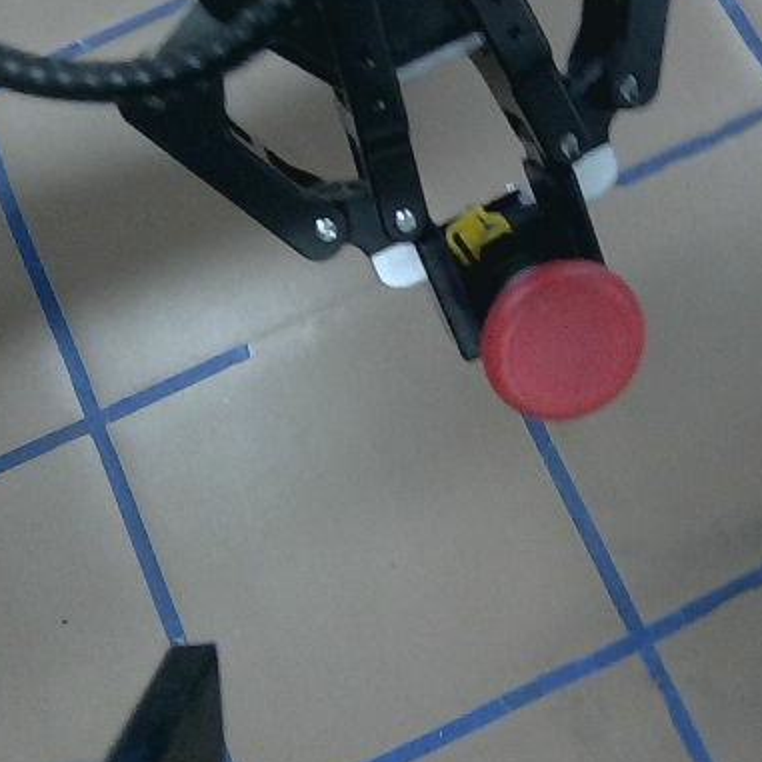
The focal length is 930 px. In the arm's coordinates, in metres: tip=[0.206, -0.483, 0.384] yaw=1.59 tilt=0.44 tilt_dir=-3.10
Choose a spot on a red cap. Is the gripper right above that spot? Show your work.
Red cap: pixel (565, 337)
Where the gripper would land: (464, 651)
Error right in the image: about 0.022 m
Error up in the image: about 0.075 m
Image right, in the arm's axes = (cos(yaw), sin(yaw)) = (cos(1.59), sin(1.59)) = (-0.019, 1.000)
Image up, in the arm's axes = (-sin(yaw), cos(yaw)) = (-1.000, -0.019)
Move = error right * image right + error up * image up = 0.022 * (-0.019, 1.000) + 0.075 * (-1.000, -0.019) = (-0.075, 0.021) m
New position = tip + move = (0.206, -0.483) + (-0.075, 0.021) = (0.131, -0.462) m
Distance to move = sqrt((-0.075)^2 + 0.021^2) = 0.078 m
Lined up (within 0.02 m)? 0.078 >= 0.02, so no
